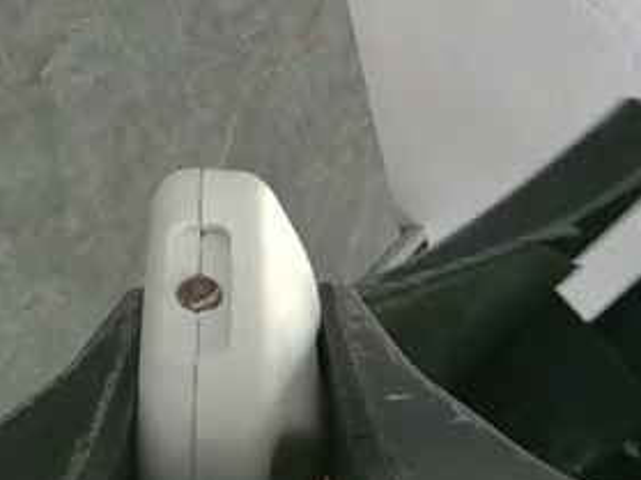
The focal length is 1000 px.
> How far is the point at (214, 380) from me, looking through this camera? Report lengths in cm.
10.7 cm
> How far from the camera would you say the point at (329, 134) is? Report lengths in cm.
69.5 cm
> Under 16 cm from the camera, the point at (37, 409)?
yes
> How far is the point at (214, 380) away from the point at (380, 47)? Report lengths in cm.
68.8 cm
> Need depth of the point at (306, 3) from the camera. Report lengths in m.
0.678 m
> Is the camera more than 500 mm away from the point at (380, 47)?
yes
